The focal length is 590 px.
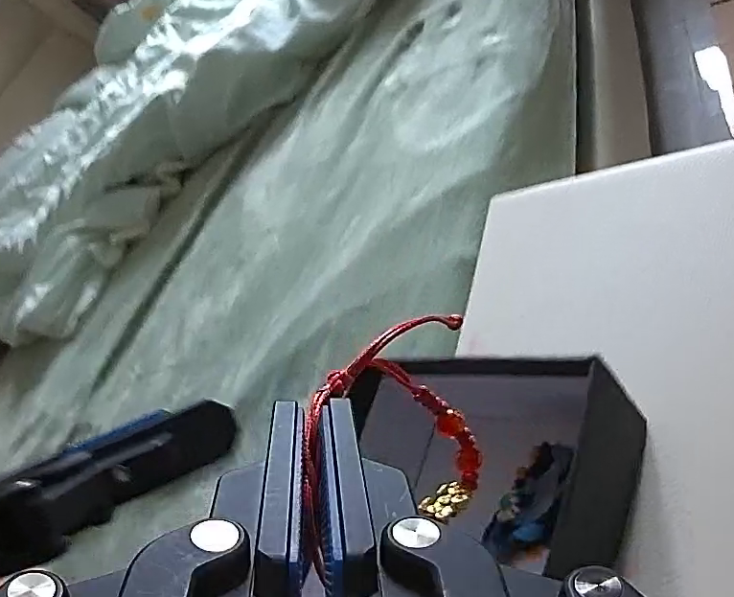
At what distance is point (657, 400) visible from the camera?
0.203 m

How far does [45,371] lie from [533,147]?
2.436 feet

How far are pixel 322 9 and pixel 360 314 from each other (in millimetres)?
426

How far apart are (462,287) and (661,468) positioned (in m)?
0.160

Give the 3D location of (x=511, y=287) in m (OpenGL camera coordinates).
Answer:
(0.071, 0.005, -0.283)

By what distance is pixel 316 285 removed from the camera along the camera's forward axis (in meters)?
0.397

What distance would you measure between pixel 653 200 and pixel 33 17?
8.410 ft

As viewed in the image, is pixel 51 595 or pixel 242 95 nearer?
pixel 51 595

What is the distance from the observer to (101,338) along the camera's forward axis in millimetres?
663

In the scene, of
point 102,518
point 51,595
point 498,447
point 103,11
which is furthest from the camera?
point 103,11

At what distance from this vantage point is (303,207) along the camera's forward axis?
48.0cm

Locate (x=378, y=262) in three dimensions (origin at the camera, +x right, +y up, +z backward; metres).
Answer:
(0.007, 0.022, -0.366)

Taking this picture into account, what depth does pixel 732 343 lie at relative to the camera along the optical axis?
0.190m

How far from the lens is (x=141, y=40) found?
1304mm

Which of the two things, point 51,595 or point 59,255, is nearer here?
point 51,595

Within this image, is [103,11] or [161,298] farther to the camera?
[103,11]

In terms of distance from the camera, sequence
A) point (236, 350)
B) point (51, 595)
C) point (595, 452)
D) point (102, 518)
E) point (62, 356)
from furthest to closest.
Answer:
point (62, 356) > point (236, 350) > point (595, 452) > point (102, 518) > point (51, 595)

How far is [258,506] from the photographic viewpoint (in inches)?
3.58

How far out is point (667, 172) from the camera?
248 mm

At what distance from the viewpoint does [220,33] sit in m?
0.686

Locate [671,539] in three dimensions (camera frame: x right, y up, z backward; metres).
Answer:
(0.106, -0.082, -0.172)

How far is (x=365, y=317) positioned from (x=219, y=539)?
0.273 m

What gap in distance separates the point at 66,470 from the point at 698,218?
0.824 feet
